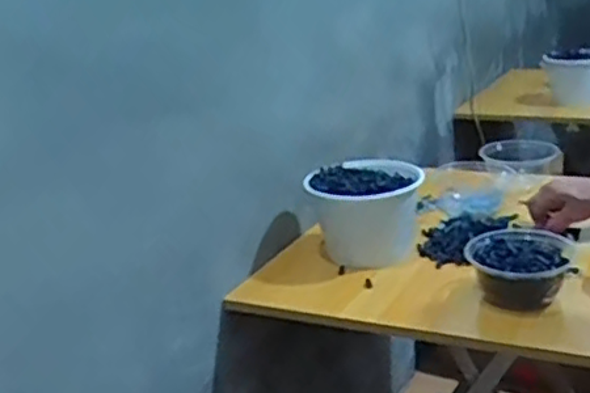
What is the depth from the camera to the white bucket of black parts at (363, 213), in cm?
111.1
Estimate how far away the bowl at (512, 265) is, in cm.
98.2
